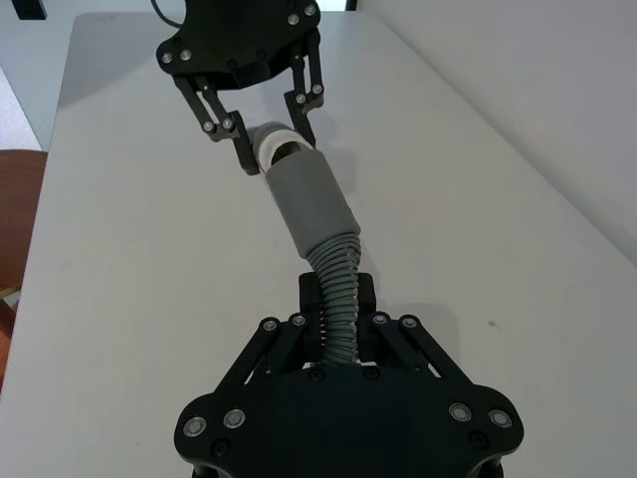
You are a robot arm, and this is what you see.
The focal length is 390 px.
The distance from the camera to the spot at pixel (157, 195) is 36.6 cm.
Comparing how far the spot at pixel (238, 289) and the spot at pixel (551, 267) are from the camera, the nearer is the spot at pixel (238, 289).
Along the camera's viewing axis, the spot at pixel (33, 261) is 31.2 cm out.
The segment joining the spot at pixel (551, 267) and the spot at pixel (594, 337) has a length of 7.4 cm.
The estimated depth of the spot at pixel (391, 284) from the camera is 33.5 cm.
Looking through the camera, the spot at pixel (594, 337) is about 31.5 cm away.
